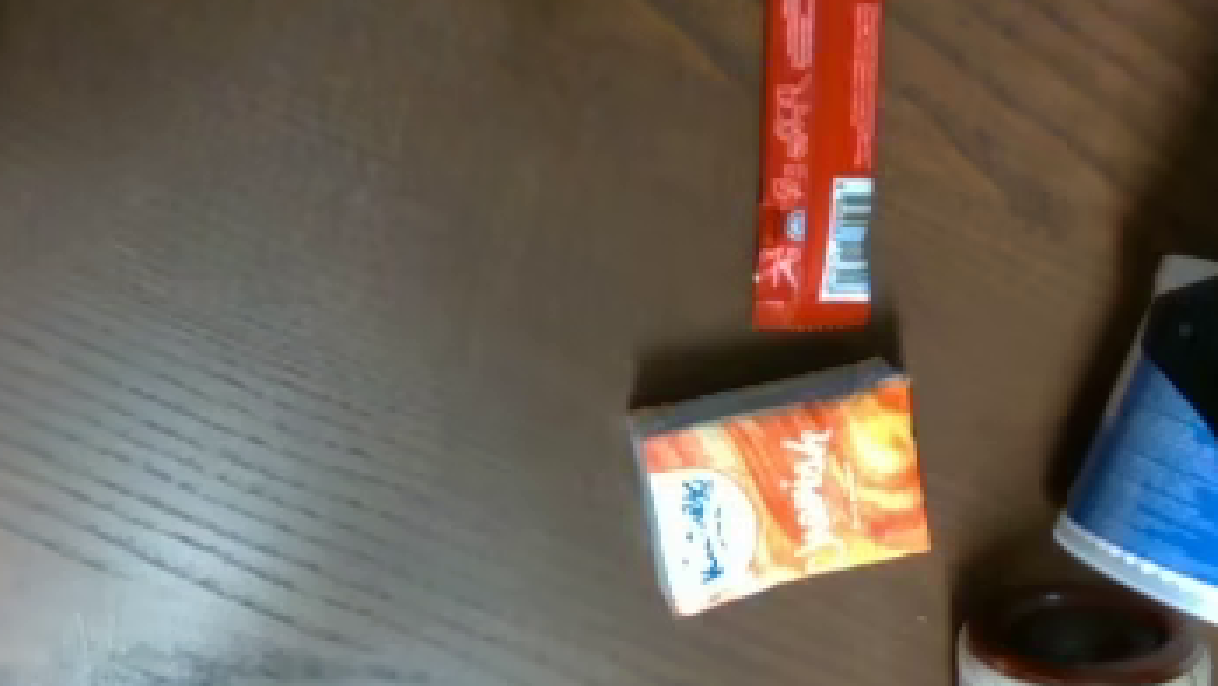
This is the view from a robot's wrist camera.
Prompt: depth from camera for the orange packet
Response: 29.3 centimeters

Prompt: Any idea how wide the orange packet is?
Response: 7.0 centimeters

